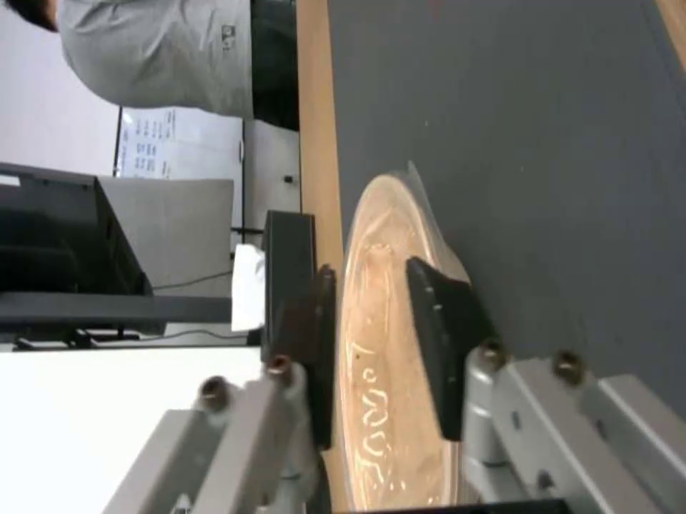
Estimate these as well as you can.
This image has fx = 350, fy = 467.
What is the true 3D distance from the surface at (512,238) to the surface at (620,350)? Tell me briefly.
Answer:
Looks like 72 mm.
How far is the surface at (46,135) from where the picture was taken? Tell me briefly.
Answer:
2442 mm or so.
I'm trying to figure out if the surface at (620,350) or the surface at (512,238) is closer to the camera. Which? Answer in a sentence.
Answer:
I'd say the surface at (620,350).
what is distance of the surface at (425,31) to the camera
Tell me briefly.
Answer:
305 mm, roughly.
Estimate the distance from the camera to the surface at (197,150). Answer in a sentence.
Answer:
It's 2729 mm away.
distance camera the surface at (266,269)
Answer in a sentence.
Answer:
The depth is 641 mm.
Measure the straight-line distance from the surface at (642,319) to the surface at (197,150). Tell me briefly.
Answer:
Around 2963 mm, point to point.
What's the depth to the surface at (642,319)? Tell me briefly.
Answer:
141 mm from the camera.
